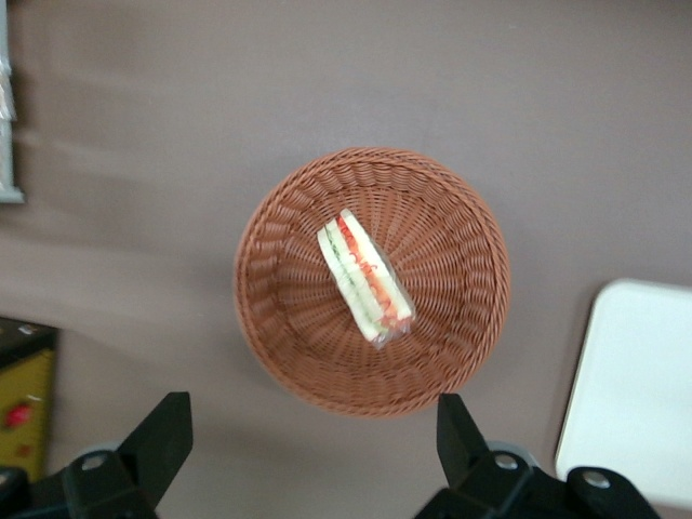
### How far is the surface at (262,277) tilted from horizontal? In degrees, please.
58°

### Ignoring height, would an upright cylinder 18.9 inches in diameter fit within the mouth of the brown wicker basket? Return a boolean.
false

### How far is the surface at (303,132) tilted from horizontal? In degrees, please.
0°

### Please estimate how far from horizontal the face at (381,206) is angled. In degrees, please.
9°

